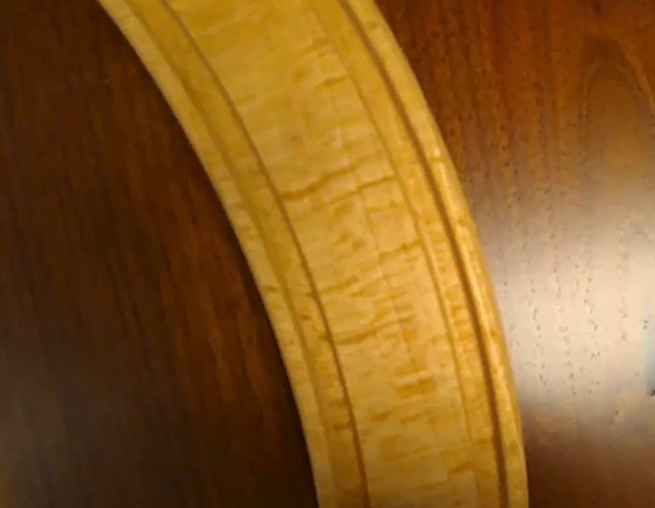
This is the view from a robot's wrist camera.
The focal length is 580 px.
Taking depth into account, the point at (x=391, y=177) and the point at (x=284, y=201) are 19 mm apart.
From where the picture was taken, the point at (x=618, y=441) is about 107 mm away.
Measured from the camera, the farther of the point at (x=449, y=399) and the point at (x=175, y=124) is the point at (x=175, y=124).
